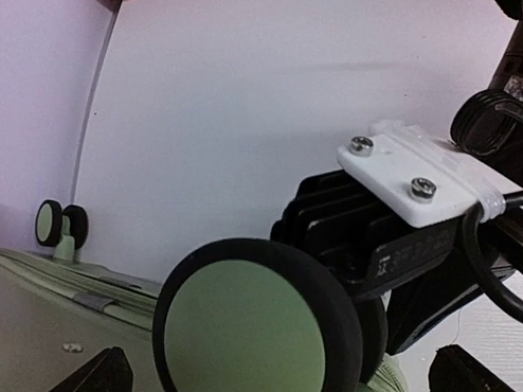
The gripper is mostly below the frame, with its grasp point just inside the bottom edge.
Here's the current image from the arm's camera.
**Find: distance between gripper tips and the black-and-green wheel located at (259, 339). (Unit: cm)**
Roughly 2.1 cm

